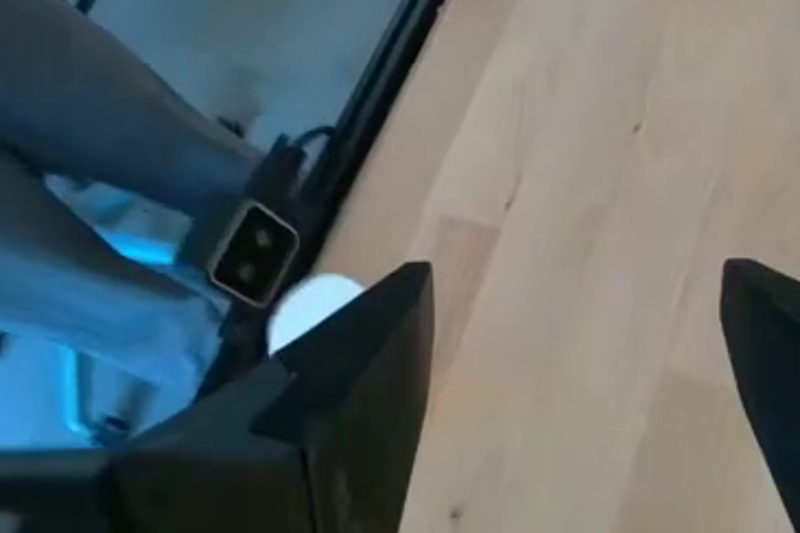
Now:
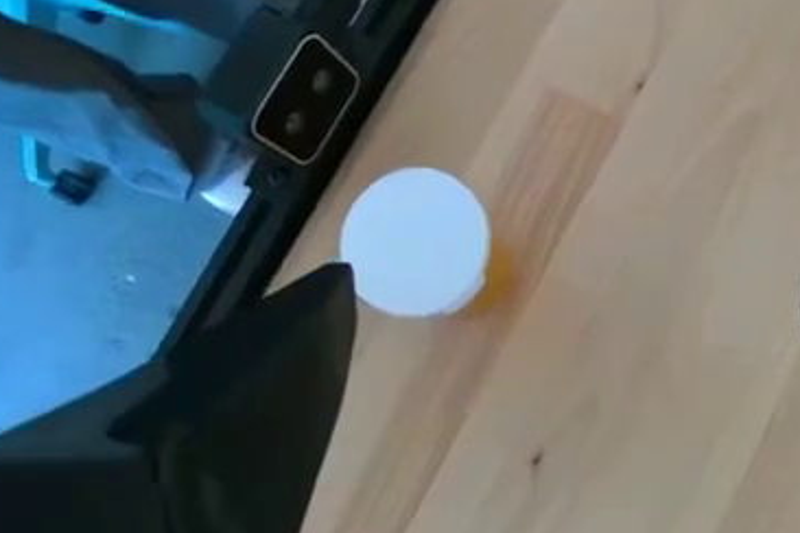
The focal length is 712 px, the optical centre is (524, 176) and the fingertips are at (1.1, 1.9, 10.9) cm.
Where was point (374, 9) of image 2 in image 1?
[312, 186]
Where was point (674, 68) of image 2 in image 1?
[534, 185]
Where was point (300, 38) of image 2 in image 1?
[244, 206]
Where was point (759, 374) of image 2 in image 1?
[626, 409]
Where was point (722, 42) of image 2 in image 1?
[567, 160]
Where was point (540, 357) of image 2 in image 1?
[454, 426]
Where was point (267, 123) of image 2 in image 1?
[224, 273]
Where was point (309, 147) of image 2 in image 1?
[262, 292]
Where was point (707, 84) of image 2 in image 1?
[559, 191]
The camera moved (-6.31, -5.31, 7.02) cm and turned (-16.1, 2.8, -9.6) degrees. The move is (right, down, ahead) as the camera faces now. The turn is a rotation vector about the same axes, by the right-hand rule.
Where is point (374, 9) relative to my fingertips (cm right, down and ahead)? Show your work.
Match in image 1: (312, 186)
Lens distortion: small
Without the rotation = (312, 186) rotated by (16.1, -2.8, 9.6) degrees = (282, -61)
Parallax in x = 282 − 374 = -92 px
Pixels from centre = 282 − 524 = -242 px
Depth = (focal length × move right − pixels from centre × move ahead) / parallax = (712 × (-6.31) − (-242) × 7.02) / (-92) = (-4492.72 − (-1698.84)) / (-92) = -2793.88 / (-92) = 30.4 cm
Right of the camera = (x − centre x) × depth / focal length = (374 − 524) × 30.4 / 712 = -6.4 cm
Down from the camera = (y − centre y) × depth / focal length = (9 − 176) × 30.4 / 712 = -7.1 cm
From the fingertips = (right, down, depth) − fingertips = (-6.4, -7.1, 30.4) − (1.1, 1.9, 10.9) = (-7.5, -9.0, 19.5) cm
Would the fingertips close on that exact spot? no
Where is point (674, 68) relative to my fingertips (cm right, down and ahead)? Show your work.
Match in image 1: (534, 185)
Lens distortion: small
Without the rotation = (534, 185) rotated by (16.1, -2.8, 9.6) degrees = (514, -20)
Parallax in x = 514 − 674 = -160 px
Pixels from centre = 514 − 524 = -10 px
Depth = (focal length × move right − pixels from centre × move ahead) / parallax = (712 × (-6.31) − (-10) × 7.02) / (-160) = (-4492.72 − (-70.2)) / (-160) = -4422.52 / (-160) = 27.6 cm
Right of the camera = (x − centre x) × depth / focal length = (674 − 524) × 27.6 / 712 = 5.8 cm
Down from the camera = (y − centre y) × depth / focal length = (68 − 176) × 27.6 / 712 = -4.2 cm
From the fingertips = (right, down, depth) − fingertips = (5.8, -4.2, 27.6) − (1.1, 1.9, 10.9) = (4.7, -6.1, 16.7) cm
Would the fingertips close on that exact spot? no
